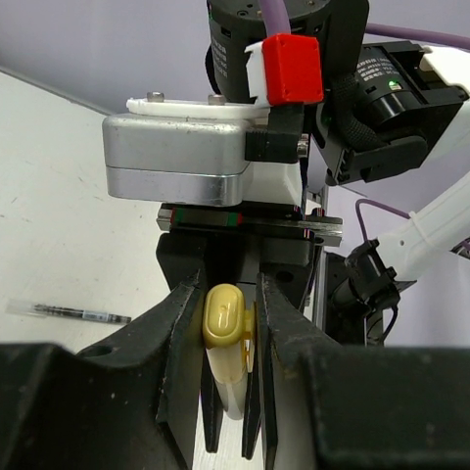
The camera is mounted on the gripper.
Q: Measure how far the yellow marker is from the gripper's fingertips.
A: 2.4 cm
